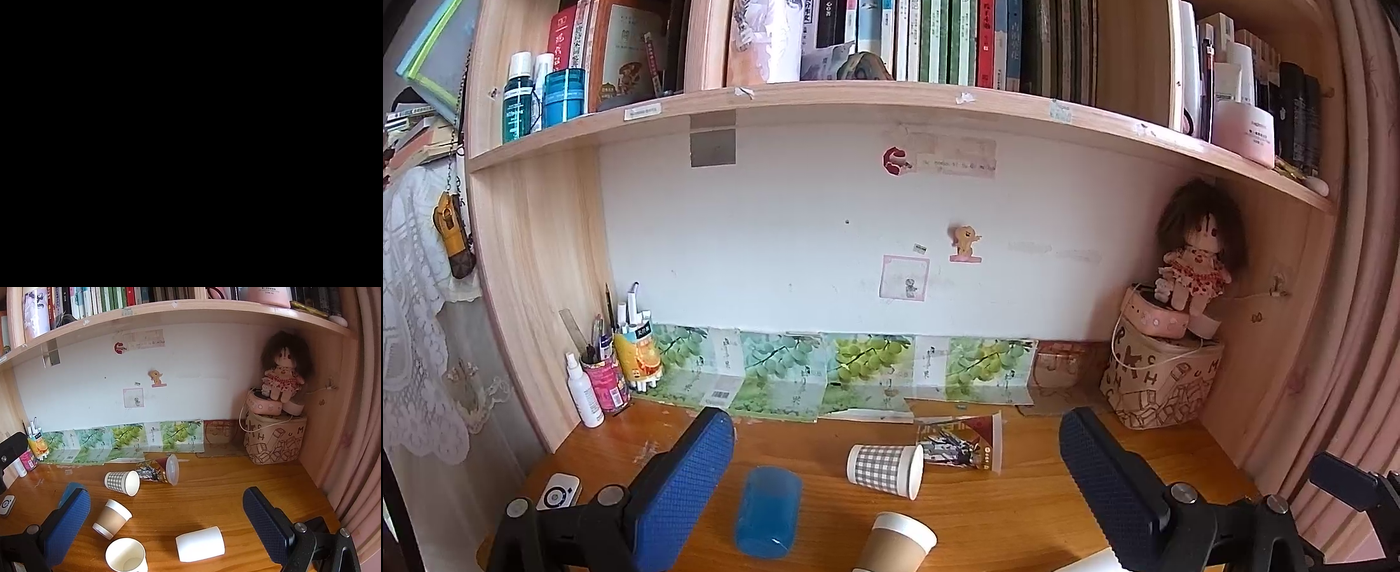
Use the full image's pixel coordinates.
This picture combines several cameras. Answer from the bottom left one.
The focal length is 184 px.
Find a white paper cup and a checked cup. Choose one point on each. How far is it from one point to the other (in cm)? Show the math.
White paper cup: at (127, 554), depth ≈ 31.2 cm
Checked cup: at (122, 483), depth ≈ 46.7 cm
Difference in the image plane ≈ 12.2 cm
Depth difference = 46.7 − 31.2 = 15.5 cm
Straight-line distance = √(difference in the image plane² + depth difference²) = √(12.2² + 15.5²) = 19.7 cm
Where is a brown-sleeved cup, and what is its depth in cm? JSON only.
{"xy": [112, 518], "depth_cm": 36.8}
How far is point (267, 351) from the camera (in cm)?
47.3
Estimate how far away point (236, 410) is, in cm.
61.3
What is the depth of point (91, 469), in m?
0.615
